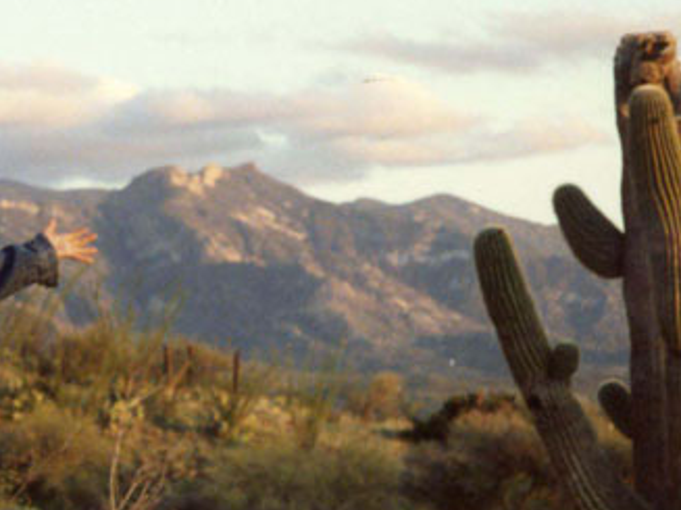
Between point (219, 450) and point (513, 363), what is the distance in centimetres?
469

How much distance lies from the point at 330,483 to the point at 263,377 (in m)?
2.97

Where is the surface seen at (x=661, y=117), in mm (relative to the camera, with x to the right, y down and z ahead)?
(1604, -688, 6784)

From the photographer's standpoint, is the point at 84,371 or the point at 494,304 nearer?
the point at 494,304

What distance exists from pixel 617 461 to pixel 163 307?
4.38 metres

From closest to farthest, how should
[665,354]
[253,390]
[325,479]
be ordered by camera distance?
[665,354], [325,479], [253,390]

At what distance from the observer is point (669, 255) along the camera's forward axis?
6.81 metres

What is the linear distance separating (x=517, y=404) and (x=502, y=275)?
5.44 metres

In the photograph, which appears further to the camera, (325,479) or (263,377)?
(263,377)

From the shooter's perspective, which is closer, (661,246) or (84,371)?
(661,246)

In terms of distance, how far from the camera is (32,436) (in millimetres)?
10061

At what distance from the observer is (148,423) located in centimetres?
1202

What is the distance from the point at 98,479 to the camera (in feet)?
32.4

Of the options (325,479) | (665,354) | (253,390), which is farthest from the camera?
(253,390)

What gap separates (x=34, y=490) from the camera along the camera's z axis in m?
9.91

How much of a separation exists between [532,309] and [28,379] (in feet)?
19.8

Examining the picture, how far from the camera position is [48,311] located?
12.1m

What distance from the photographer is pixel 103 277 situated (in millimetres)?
11234

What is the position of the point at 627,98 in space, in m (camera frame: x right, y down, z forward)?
(1.58, -0.86, 7.44)

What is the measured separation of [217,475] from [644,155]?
15.4 feet

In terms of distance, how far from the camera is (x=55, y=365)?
497 inches

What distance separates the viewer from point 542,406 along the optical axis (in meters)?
7.28

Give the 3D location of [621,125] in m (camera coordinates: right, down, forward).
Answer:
(1.54, -0.71, 7.43)
